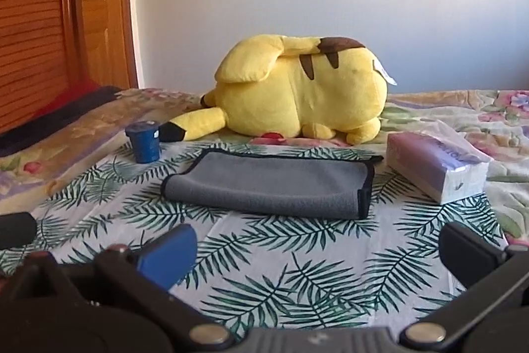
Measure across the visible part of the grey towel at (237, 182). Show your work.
True size ≈ 29.7 cm
Endpoints: (165, 179), (371, 188)
Size in pixels = √((371 - 165)² + (188 - 179)²) = 206 px
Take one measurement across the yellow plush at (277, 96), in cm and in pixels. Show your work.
True size ≈ 21.3 cm
Endpoints: (277, 132), (278, 35)
Size in pixels = √((278 - 277)² + (132 - 35)²) = 97 px
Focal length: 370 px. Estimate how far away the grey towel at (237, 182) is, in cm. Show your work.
Distance = focal length × true size / size in pixels = 370 × 29.7 / 206 = 53.3 cm
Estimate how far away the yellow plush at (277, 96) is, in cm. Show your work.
Distance = focal length × true size / size in pixels = 370 × 21.3 / 97 = 81.2 cm
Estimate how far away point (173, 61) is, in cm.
192.2
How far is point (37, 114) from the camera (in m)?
0.771
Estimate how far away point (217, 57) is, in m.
1.864
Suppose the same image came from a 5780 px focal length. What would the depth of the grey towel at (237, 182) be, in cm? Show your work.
Distance = focal length × true size / size in pixels = 5780 × 29.7 / 206 = 833.3 cm
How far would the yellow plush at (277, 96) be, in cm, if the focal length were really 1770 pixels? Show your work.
Distance = focal length × true size / size in pixels = 1770 × 21.3 / 97 = 388.7 cm
